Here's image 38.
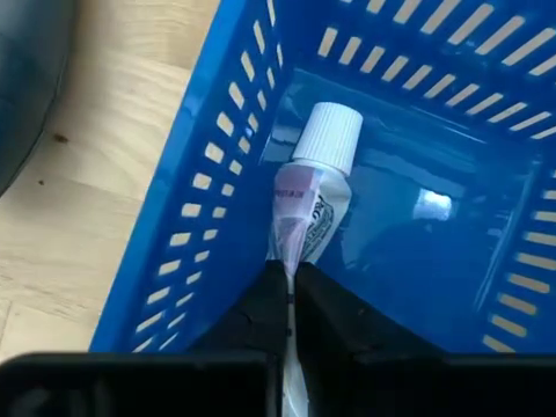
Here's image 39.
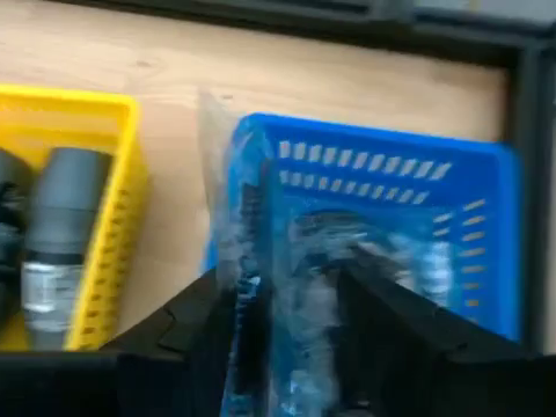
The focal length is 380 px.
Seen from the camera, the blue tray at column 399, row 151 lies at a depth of 6.9 in.
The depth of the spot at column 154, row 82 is 9.9 in.
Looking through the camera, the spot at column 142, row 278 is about 8.3 in away.
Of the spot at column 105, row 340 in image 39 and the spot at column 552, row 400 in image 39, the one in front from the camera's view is the spot at column 552, row 400 in image 39.
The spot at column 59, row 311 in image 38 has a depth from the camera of 5.0 in.
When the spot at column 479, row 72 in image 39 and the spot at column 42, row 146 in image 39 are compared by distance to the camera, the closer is the spot at column 42, row 146 in image 39.
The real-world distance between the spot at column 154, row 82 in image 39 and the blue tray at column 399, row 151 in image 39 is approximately 6.7 in.
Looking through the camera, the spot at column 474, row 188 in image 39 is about 7.3 in away.
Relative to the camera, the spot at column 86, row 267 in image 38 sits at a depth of 5.0 in.
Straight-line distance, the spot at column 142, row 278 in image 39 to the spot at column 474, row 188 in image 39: 7.1 in.
